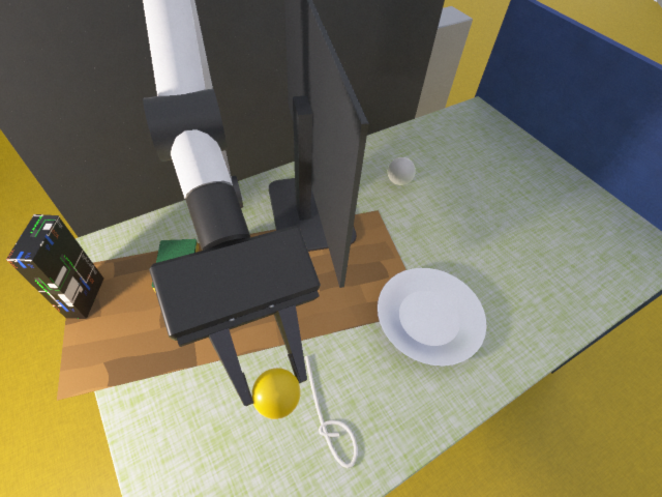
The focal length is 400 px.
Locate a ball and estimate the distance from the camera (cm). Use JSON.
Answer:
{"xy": [275, 393], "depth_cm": 31.3}

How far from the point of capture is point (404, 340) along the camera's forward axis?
736mm

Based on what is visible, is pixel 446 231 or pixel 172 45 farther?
pixel 446 231

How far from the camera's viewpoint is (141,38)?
877 millimetres

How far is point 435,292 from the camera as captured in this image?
80.8cm

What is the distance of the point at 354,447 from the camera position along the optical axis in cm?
62.9

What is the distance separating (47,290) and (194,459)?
362mm

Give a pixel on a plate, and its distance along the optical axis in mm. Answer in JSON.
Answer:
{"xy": [431, 317], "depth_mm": 774}

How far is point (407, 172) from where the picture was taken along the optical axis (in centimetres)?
94.6

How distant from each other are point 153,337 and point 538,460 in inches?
48.47

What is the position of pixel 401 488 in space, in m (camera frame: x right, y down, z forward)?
(0.213, 0.719, 1.210)

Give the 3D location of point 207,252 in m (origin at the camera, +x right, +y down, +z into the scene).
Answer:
(-0.102, 0.003, 0.334)

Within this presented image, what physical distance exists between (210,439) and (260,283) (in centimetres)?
41.6

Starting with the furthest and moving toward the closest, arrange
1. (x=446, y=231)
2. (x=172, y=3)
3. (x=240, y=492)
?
(x=446, y=231) → (x=240, y=492) → (x=172, y=3)

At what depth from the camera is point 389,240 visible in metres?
0.887

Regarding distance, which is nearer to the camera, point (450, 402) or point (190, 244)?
point (450, 402)

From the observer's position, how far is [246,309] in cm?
33.0

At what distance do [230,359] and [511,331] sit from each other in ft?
2.044

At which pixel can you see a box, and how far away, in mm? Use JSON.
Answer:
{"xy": [57, 266], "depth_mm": 648}

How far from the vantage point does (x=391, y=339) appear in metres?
0.726
